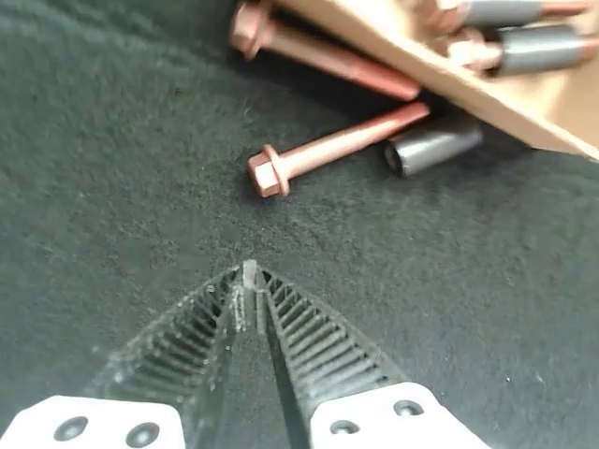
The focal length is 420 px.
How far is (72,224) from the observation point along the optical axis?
0.16 m

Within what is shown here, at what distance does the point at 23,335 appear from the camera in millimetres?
162

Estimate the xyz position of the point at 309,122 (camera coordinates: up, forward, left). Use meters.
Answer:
(0.037, 0.164, -0.007)

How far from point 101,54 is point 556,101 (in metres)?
0.18

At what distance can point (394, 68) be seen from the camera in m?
0.16

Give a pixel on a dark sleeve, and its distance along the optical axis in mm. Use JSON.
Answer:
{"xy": [435, 145], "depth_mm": 172}

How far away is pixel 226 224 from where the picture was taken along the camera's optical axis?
165mm

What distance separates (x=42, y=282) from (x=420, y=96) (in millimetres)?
164

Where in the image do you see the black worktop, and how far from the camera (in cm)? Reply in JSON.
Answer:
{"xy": [112, 140], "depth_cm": 15.2}

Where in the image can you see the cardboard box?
[487,89]

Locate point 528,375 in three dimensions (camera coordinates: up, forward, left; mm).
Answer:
(-76, 208, -116)

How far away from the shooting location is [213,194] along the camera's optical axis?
162mm

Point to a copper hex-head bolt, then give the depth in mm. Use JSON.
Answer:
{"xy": [337, 148], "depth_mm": 163}

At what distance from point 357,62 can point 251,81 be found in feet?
0.13

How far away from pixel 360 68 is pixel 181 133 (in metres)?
0.07

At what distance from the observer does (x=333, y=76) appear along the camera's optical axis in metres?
0.16

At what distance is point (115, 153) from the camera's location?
15.3 cm

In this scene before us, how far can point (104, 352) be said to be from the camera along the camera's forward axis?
169 millimetres

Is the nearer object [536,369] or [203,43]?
[203,43]
